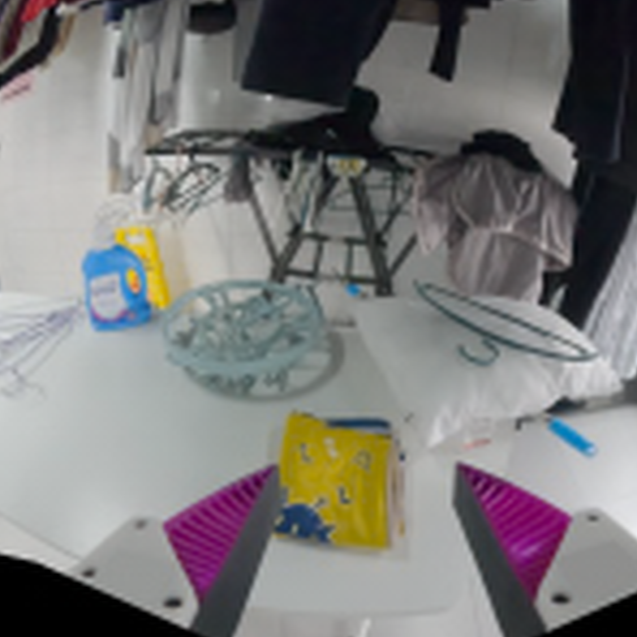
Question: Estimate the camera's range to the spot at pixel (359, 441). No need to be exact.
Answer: 0.54 meters

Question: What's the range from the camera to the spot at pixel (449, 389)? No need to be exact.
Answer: 0.53 meters

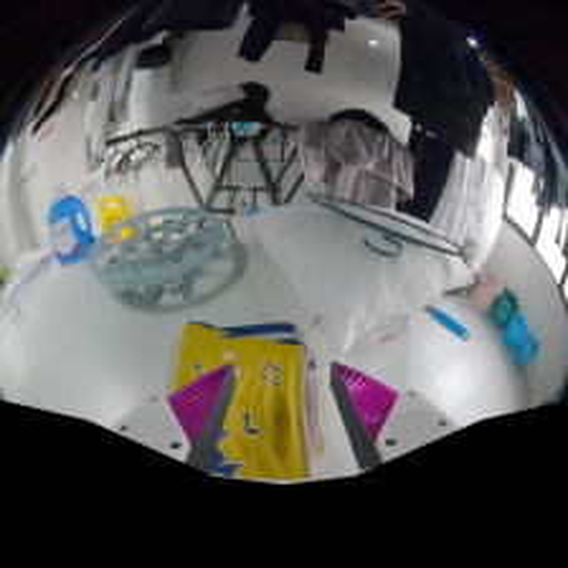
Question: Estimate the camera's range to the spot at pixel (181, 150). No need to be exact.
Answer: 0.86 meters

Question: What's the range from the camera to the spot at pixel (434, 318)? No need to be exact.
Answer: 0.41 meters

